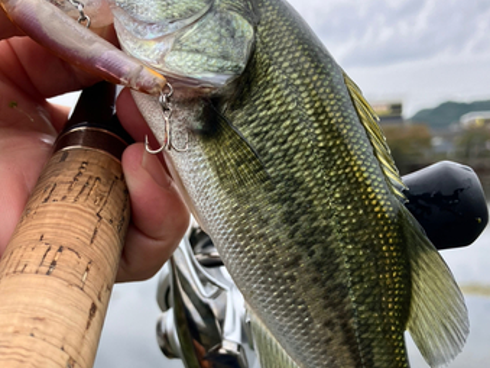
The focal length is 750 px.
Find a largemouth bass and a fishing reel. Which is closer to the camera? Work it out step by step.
Largemouth bass: pixel (295, 210), depth ≈ 20.2 cm
Fishing reel: pixel (220, 303), depth ≈ 31.3 cm
Comparison: 20.2 < 31.3
Answer: largemouth bass
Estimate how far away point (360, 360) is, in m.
0.212
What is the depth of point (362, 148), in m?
0.208
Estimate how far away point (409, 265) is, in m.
0.211
